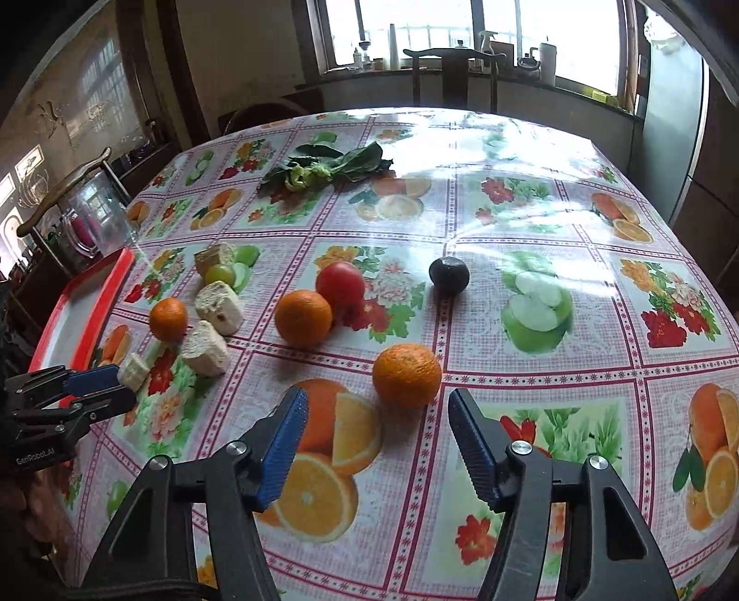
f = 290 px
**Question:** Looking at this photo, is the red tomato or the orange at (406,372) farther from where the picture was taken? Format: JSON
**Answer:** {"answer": "red tomato"}

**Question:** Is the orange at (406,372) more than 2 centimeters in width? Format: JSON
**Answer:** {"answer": true}

